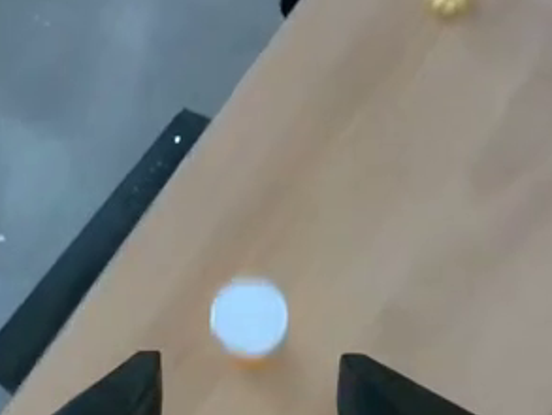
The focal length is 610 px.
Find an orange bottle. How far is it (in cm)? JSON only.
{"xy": [249, 319], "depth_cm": 21.1}
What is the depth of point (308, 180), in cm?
28.9
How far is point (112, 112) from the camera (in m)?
1.468
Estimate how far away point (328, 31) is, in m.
0.310
